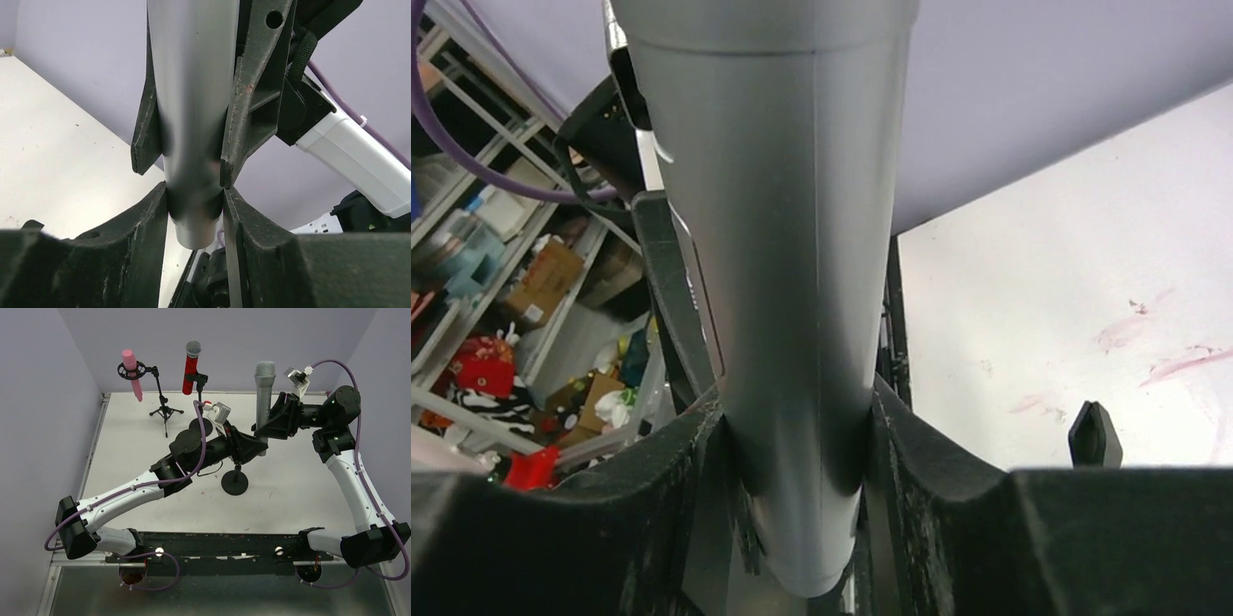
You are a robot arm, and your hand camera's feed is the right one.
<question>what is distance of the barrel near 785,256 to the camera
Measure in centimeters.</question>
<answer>Depth: 7.2 centimeters.</answer>
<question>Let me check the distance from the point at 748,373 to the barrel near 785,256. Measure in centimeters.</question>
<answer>2.7 centimeters or so.</answer>
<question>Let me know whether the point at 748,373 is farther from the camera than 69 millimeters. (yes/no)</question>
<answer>Yes</answer>
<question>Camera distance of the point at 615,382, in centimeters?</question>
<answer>About 220.6 centimeters.</answer>
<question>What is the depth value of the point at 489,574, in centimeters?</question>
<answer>The depth is 3.7 centimeters.</answer>
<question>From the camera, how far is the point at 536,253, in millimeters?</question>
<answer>Its depth is about 2287 millimeters.</answer>
